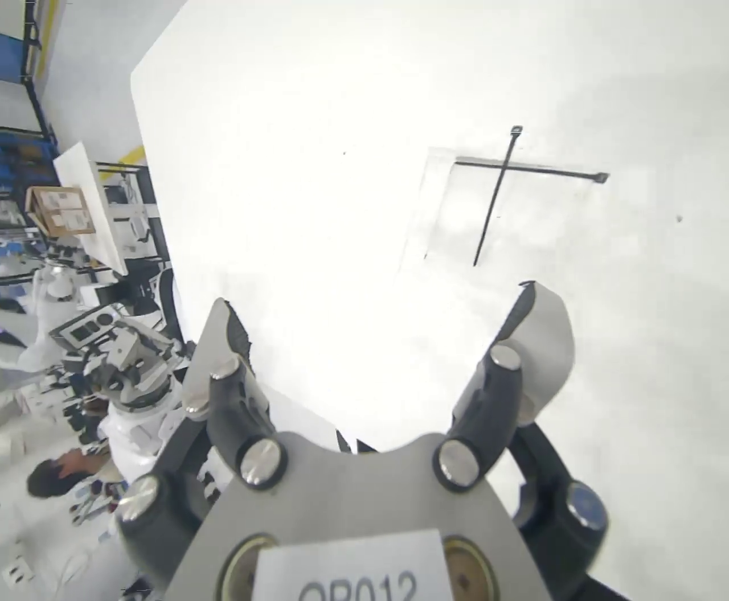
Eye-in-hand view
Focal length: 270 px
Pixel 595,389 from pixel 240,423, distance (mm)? ~231 millimetres
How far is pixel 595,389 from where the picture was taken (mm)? ~184 millimetres
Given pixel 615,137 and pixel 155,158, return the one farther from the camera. Pixel 155,158
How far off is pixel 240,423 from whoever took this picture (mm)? ~64 millimetres
